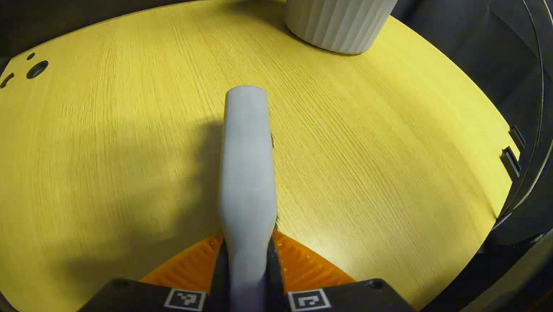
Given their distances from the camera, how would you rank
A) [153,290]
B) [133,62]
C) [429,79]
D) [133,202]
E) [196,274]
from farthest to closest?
[429,79] → [133,62] → [133,202] → [196,274] → [153,290]

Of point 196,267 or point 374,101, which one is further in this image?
point 374,101

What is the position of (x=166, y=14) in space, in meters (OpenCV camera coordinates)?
(-0.187, -0.277, 0.295)

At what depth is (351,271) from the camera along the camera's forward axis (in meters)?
0.173

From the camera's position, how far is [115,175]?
170 mm

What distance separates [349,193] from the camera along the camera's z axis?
209 millimetres

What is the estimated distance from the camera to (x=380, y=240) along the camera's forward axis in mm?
191

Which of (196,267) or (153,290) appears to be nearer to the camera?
(153,290)

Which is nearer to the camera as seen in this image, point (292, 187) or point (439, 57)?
point (292, 187)

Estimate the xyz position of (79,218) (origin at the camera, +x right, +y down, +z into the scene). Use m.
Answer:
(-0.171, 0.071, 0.142)

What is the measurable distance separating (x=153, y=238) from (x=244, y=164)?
111 mm

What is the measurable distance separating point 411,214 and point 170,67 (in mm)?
338

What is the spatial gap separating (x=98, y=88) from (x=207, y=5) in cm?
27.6

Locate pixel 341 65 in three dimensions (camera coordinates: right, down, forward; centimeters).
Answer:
(9.7, -14.3, 29.8)

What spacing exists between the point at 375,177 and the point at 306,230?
0.095 m

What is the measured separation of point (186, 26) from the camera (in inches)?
11.23

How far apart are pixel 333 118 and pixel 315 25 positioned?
6.43 inches

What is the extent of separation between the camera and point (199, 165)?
193 mm

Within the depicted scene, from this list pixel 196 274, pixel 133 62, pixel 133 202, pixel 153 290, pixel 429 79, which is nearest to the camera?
pixel 153 290

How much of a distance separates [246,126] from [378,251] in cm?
17.6

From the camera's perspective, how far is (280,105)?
242 mm

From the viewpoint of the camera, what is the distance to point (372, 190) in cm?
21.4

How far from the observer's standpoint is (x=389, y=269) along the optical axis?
0.584 feet
